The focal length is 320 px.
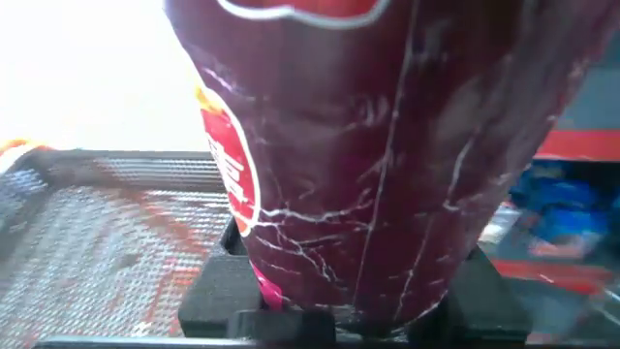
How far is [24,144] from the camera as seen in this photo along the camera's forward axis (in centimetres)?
56.7

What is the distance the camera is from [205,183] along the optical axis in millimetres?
552
